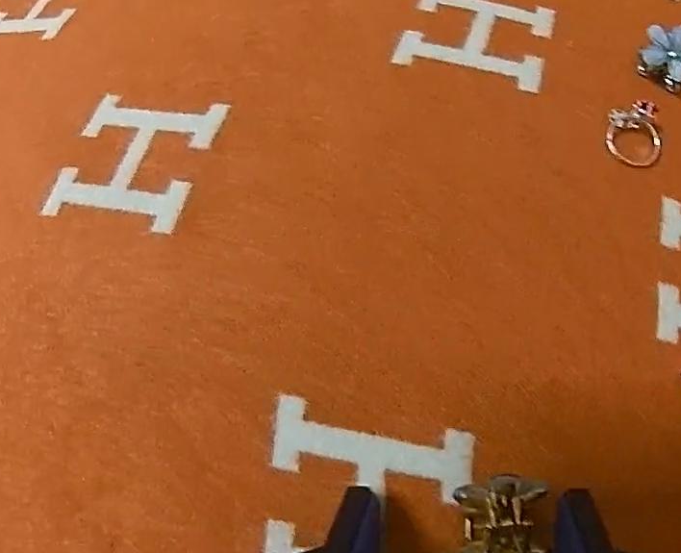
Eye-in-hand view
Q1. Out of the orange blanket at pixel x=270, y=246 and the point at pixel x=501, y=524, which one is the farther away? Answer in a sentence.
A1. Of the pair the orange blanket at pixel x=270, y=246 and the point at pixel x=501, y=524, the one farther out is the orange blanket.

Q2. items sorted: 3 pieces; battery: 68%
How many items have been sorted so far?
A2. 3 pieces have been sorted so far.

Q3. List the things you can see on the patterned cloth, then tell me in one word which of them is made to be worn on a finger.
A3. Ring

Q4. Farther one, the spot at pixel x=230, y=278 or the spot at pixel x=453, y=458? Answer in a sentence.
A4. Between the spot at pixel x=230, y=278 and the spot at pixel x=453, y=458, the one lying at greater depth is the spot at pixel x=230, y=278.

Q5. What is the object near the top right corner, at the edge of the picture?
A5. A blue flower-shaped ornament

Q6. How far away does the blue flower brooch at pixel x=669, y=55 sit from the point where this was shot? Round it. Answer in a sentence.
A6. From the lens, the blue flower brooch at pixel x=669, y=55 is about 0.16 m away.

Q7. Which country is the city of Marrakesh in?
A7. Morocco

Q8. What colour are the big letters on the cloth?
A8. The letters are white.

